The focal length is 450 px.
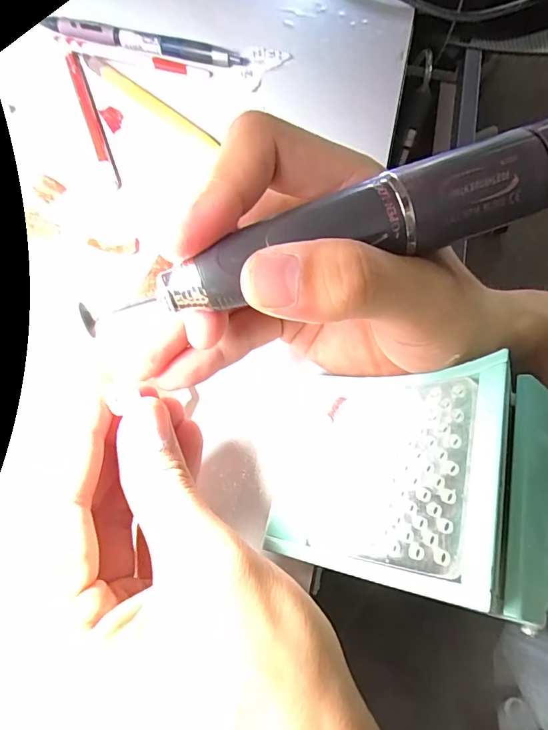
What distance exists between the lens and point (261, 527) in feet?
0.612

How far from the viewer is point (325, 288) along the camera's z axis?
118 millimetres

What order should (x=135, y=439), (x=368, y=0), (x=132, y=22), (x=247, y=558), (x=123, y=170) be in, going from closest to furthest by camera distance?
1. (x=247, y=558)
2. (x=135, y=439)
3. (x=123, y=170)
4. (x=368, y=0)
5. (x=132, y=22)

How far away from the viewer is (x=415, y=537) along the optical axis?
14.3 cm

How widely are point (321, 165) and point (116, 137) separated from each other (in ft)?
0.637

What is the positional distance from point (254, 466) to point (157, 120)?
22.2 cm

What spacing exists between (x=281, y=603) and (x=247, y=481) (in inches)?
2.91

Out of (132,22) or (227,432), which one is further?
(132,22)

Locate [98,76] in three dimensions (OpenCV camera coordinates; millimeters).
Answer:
(-115, -189, 296)

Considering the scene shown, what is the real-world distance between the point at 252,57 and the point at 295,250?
0.864ft

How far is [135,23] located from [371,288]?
491 millimetres

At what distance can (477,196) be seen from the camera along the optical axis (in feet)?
0.423

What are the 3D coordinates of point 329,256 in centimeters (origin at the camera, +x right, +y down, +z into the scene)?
(1.5, -2.8, 11.8)

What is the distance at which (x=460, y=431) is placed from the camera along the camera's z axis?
147 millimetres

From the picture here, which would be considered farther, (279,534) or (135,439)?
(279,534)

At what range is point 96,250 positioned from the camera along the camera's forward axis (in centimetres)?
24.2

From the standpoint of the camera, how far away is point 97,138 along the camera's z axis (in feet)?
0.894

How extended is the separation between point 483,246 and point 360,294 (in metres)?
1.451

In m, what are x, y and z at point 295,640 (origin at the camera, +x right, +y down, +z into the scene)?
(0.006, 0.073, 0.119)

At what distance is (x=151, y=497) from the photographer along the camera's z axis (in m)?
0.141

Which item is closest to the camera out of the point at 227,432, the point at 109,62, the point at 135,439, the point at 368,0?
the point at 135,439

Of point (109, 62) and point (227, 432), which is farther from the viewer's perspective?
point (109, 62)

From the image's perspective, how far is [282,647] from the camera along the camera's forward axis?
0.384 feet
